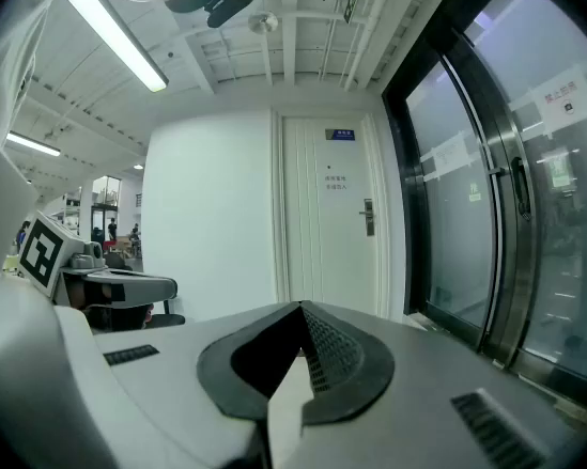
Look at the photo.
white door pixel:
[330, 217]
